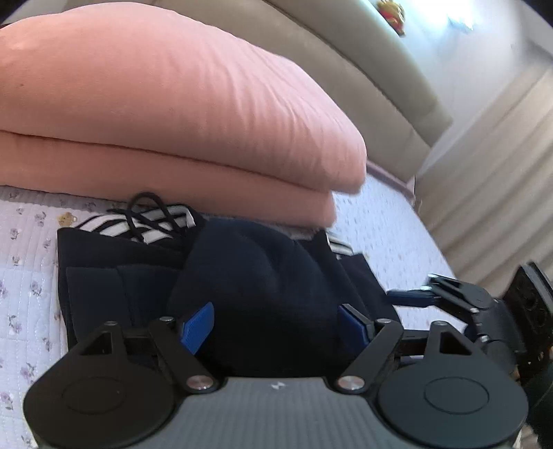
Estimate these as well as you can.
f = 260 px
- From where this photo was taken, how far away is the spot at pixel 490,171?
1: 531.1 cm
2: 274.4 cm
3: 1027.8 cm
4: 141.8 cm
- 4: 141.8 cm
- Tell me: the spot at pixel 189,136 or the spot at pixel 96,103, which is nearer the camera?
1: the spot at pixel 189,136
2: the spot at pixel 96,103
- 2: the spot at pixel 96,103
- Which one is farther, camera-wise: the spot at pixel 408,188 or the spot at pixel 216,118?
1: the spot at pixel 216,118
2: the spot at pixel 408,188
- 2: the spot at pixel 408,188
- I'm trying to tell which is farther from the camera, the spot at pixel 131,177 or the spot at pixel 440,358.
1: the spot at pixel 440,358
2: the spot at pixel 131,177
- 2: the spot at pixel 131,177
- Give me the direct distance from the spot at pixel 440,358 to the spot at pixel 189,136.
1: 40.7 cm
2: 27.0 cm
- 2: 27.0 cm
